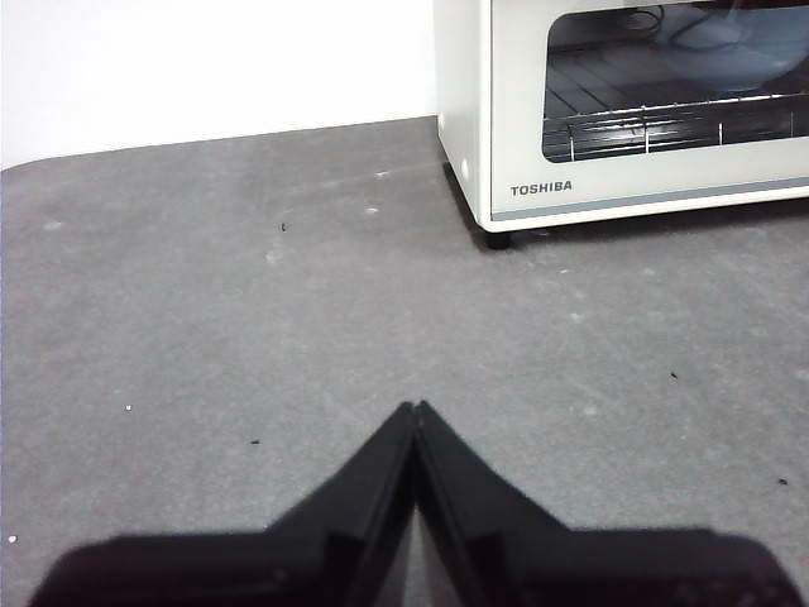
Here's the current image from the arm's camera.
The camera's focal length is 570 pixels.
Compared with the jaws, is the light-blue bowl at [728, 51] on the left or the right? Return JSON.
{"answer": "right"}
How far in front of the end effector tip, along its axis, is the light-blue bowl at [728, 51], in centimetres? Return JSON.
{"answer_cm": 27.7}
